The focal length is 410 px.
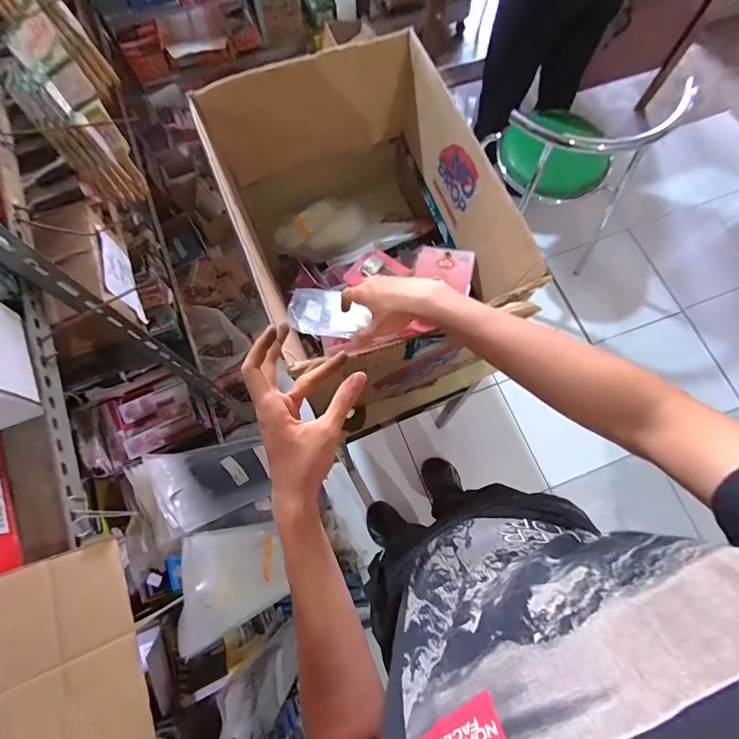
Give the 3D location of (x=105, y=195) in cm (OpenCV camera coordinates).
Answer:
(-51.0, -33.5, 79.7)

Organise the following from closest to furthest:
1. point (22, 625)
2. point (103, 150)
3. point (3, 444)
point (22, 625) → point (3, 444) → point (103, 150)

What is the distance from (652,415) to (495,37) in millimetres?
1427

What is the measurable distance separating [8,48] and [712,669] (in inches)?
40.08

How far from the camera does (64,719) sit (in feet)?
1.110

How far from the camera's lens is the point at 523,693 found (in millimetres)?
219

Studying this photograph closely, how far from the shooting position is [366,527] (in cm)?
138.7

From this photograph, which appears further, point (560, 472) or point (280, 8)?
point (280, 8)

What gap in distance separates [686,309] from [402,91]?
5.209 ft

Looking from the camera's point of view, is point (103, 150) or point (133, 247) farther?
point (133, 247)

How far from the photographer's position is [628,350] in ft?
5.332

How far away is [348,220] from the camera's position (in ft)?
2.611

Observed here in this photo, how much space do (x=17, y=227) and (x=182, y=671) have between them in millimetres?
782

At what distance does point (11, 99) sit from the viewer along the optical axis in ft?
1.920

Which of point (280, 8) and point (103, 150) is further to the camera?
point (280, 8)

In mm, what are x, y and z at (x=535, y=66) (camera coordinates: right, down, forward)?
(527, -963, 1313)

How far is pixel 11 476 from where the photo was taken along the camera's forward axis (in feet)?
1.399

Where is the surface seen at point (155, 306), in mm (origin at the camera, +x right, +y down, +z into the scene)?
(-501, -147, 969)

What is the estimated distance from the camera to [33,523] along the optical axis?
1.389ft

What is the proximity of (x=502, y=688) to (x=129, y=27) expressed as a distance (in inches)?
91.37

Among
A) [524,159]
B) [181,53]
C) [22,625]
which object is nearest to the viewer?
[22,625]

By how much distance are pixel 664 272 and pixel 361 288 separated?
1.764 metres

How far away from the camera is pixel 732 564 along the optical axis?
0.232 m
